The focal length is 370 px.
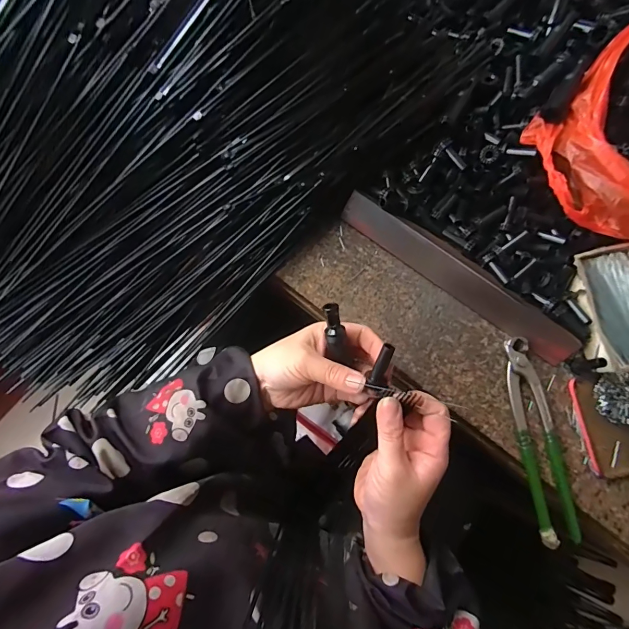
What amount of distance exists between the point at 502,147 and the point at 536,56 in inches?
4.03

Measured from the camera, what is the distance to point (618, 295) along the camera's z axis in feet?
1.317

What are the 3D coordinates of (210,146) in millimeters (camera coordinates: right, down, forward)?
(-104, -170, 378)

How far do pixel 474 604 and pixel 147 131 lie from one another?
0.500 m

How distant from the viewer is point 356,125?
1.302ft

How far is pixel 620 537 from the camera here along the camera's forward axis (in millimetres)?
367

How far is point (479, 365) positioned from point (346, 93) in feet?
1.048

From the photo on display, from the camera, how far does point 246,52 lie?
369 millimetres

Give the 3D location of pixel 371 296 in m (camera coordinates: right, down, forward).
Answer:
(0.063, -0.020, 0.416)

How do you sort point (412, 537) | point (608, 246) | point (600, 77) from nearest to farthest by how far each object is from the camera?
point (412, 537) → point (600, 77) → point (608, 246)

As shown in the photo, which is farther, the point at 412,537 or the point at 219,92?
the point at 219,92

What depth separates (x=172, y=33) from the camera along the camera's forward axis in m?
0.361

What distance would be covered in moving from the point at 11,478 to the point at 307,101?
1.362ft

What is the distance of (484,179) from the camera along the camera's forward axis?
1.369ft

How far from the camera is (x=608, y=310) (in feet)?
1.316

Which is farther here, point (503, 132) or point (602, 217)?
point (503, 132)

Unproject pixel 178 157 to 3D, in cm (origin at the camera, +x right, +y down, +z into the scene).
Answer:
(-13.7, -15.8, 37.7)

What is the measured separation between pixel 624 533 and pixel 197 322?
0.479 m

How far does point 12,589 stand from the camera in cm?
17.0

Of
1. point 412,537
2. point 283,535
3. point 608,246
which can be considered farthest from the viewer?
point 608,246

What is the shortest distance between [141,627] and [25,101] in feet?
1.394

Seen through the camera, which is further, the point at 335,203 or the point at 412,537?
the point at 335,203

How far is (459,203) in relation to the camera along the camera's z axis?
433 millimetres
